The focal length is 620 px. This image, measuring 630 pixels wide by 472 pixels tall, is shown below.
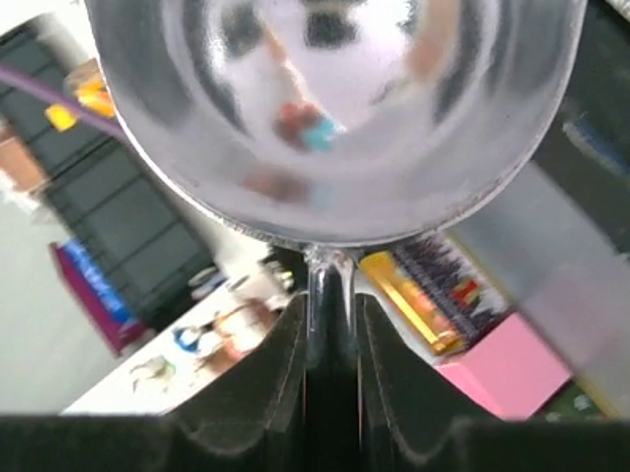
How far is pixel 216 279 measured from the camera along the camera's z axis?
7.706ft

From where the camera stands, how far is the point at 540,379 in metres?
0.528

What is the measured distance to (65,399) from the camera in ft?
7.893

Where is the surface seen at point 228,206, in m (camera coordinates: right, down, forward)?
(-0.014, -0.005, 0.104)

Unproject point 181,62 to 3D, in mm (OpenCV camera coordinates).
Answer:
(-21, -27, 97)

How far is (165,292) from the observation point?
2.240 m

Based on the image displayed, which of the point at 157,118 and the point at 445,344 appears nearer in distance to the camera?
the point at 157,118

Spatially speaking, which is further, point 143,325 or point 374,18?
point 143,325

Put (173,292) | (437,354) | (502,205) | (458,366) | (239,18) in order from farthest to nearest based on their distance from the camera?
1. (173,292)
2. (437,354)
3. (458,366)
4. (502,205)
5. (239,18)

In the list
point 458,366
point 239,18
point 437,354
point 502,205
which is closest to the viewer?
point 239,18

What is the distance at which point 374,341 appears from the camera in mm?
108

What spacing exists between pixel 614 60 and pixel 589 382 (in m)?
0.342

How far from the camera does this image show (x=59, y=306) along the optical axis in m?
2.489

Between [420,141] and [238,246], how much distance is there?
2231 mm

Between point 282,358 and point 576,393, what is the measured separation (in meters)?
0.498

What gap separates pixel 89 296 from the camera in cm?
235.3

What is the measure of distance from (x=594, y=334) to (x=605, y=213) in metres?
0.152

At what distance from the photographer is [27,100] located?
2.420 m

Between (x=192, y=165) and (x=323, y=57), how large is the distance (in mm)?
28

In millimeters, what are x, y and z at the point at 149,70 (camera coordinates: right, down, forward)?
(-26, -26, 99)

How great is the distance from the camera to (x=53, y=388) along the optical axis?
7.929 feet

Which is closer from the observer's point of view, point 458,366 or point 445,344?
point 458,366
